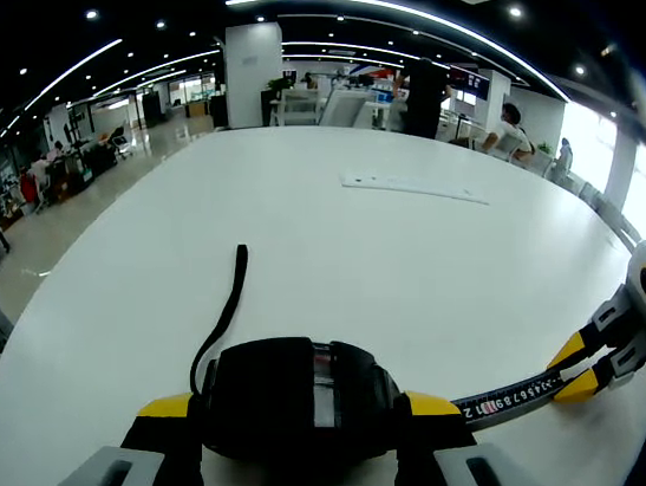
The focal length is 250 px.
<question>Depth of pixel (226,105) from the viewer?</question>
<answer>about 453.4 centimeters</answer>
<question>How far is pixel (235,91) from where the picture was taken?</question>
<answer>about 439.7 centimeters</answer>
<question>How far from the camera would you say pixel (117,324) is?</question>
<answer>about 16.5 centimeters</answer>
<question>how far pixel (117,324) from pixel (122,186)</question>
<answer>about 332.1 centimeters</answer>
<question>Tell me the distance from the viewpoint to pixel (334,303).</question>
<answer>about 20.5 centimeters</answer>
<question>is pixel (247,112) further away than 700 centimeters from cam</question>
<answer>no</answer>
